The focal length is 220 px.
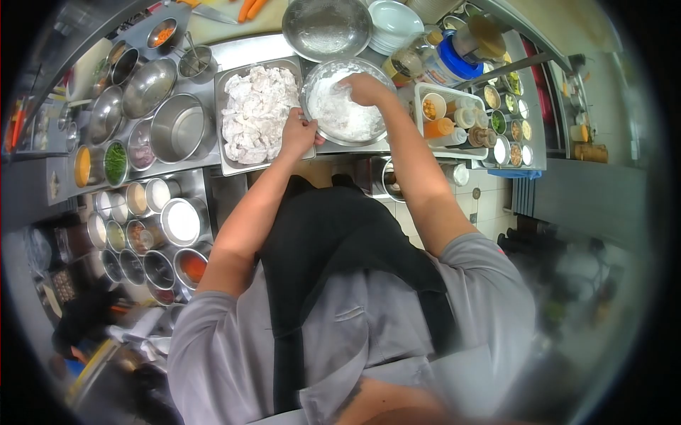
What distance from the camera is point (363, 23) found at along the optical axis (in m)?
0.495

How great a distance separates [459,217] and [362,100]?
0.305 m

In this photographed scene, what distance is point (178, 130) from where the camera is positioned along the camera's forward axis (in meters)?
0.523

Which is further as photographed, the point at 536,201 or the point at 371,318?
the point at 536,201

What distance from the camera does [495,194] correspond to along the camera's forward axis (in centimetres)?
175.8

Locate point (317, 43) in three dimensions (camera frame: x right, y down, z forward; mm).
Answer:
(-45, -508, 554)

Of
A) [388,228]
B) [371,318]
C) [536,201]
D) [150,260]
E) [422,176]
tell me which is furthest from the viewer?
[536,201]

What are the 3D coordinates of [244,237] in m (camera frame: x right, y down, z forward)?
(-0.163, 0.065, 0.384)

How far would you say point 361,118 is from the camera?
607 mm

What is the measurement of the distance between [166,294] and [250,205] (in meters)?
0.945

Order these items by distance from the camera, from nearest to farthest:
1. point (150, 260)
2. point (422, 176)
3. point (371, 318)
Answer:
point (371, 318), point (422, 176), point (150, 260)

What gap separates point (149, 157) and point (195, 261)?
15.59 inches

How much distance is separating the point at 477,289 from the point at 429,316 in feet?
0.215

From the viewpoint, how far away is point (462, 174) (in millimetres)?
1422

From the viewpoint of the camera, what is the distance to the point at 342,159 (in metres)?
1.446

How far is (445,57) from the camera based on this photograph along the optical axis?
43.5cm

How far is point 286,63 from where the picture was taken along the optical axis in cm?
56.1

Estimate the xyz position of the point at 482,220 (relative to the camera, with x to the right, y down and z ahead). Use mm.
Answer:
(1495, 175, 1773)

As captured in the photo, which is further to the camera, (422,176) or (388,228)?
(422,176)

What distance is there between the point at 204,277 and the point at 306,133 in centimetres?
36.0

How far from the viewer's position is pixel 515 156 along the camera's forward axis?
0.658 meters

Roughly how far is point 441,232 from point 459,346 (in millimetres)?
200

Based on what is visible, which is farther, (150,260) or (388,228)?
(150,260)
